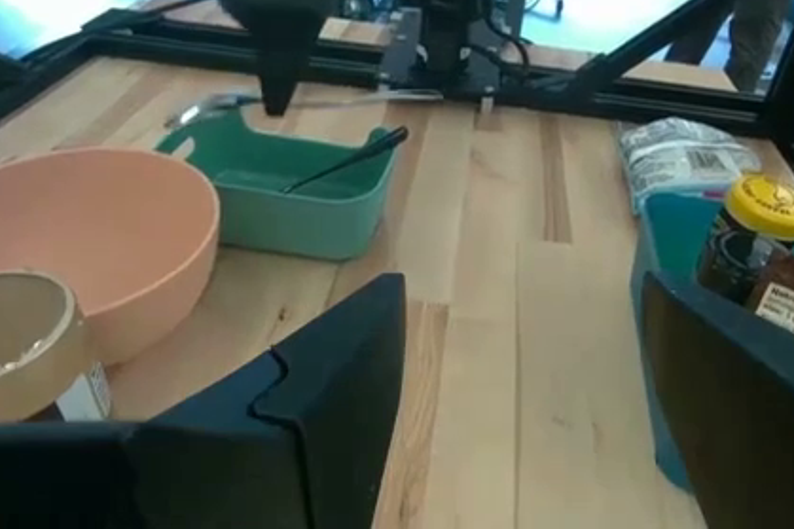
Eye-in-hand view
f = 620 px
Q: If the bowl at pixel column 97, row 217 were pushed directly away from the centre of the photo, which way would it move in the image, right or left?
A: left
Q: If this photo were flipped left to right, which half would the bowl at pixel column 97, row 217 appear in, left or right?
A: right
